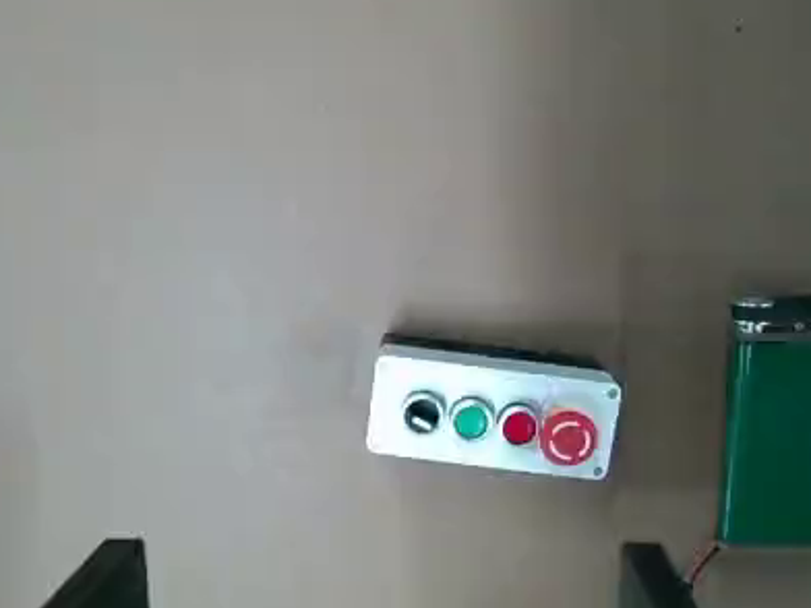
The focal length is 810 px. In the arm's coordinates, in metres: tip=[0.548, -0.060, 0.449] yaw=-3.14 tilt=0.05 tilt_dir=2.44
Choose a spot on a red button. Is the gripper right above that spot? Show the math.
Red button: pixel (567, 439)
Going straight down, the gripper lands at: (409, 268)
Offset right in the image ≈ 0.105 m
Offset up in the image ≈ -0.105 m
Image right, in the arm's axes = (cos(yaw), sin(yaw)) = (cos(-3.14), sin(-3.14)) = (-1.000, -0.002)
Image up, in the arm's axes = (-sin(yaw), cos(yaw)) = (0.002, -1.000)
Move = offset right * image right + offset up * image up = 0.105 * (-1.000, -0.002) + (-0.105) * (0.002, -1.000) = (-0.105, 0.105) m
New position = tip + move = (0.548, -0.060) + (-0.105, 0.105) = (0.443, 0.045) m
Distance to move = sqrt((-0.105)^2 + 0.105^2) = 0.148 m
Lined up (within 0.02 m)? 0.148 >= 0.02, so no
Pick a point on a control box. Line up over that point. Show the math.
Control box: pixel (466, 406)
Going straight down, the gripper lands at: (409, 268)
Offset right in the image ≈ 0.038 m
Offset up in the image ≈ -0.085 m
Image right, in the arm's axes = (cos(yaw), sin(yaw)) = (cos(-3.14), sin(-3.14)) = (-1.000, -0.002)
Image up, in the arm's axes = (-sin(yaw), cos(yaw)) = (0.002, -1.000)
Move = offset right * image right + offset up * image up = 0.038 * (-1.000, -0.002) + (-0.085) * (0.002, -1.000) = (-0.038, 0.085) m
New position = tip + move = (0.548, -0.060) + (-0.038, 0.085) = (0.510, 0.025) m
Distance to move = sqrt((-0.038)^2 + 0.085^2) = 0.093 m
Lined up already (within 0.02 m)? 0.093 >= 0.02, so no
